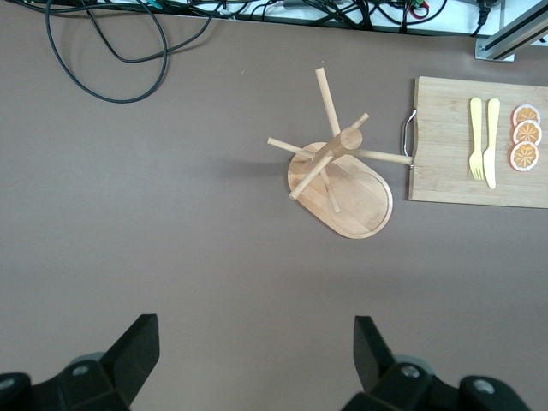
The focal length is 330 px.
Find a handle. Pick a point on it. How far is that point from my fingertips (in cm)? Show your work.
Where the fingertips would meet: at (255, 334), depth ≈ 16.4 cm
Handle: at (493, 106), depth ≈ 64.0 cm
Forward = object depth − fingertip depth = 64.0 − 16.4 = 47.6 cm
Right of the fingertips ≈ 43.3 cm
Down from the fingertips ≈ -26.2 cm
Straight-line distance = √(forward² + right² + down²) = √(47.6² + 43.3² + (-26.2)²) = 69.5 cm
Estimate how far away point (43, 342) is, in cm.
61.4
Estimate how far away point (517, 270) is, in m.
0.669
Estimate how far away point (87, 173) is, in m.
0.617
